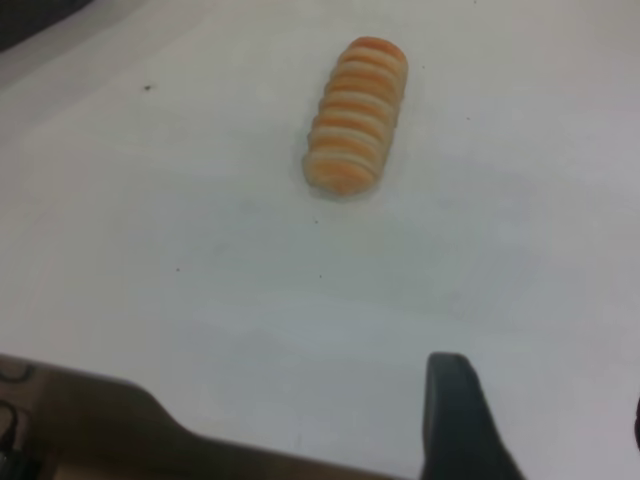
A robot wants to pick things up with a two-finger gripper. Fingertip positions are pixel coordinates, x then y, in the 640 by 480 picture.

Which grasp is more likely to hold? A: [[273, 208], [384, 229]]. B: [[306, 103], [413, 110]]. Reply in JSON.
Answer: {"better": "B", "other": "misses"}

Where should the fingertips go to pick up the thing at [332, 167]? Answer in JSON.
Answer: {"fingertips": [[305, 110], [407, 134]]}

